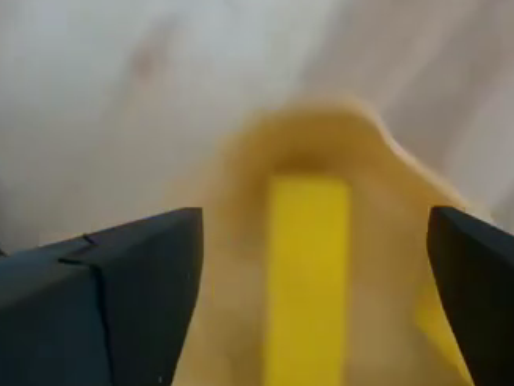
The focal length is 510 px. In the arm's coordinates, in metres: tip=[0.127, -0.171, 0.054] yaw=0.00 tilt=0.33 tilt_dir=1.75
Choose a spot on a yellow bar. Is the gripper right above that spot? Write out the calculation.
Yellow bar: pixel (309, 287)
Where the gripper would land: (312, 199)
Gap right in the picture ~ -0.002 m
Gap up in the picture ~ -0.028 m
Picture right, in the arm's axes = (cos(yaw), sin(yaw)) = (cos(0.00), sin(0.00)) = (1.000, 0.000)
Picture up, in the arm's axes = (-sin(yaw), cos(yaw)) = (0.000, 1.000)
Move = gap right * picture right + gap up * picture up = -0.002 * (1.000, 0.000) + (-0.028) * (0.000, 1.000) = (-0.002, -0.028) m
Goal = tip + move = (0.127, -0.171) + (-0.002, -0.028) = (0.125, -0.199) m
Distance to move = sqrt((-0.002)**2 + (-0.028)**2) = 0.028 m
Lined up (within 0.02 m)? 0.028 >= 0.02, so no
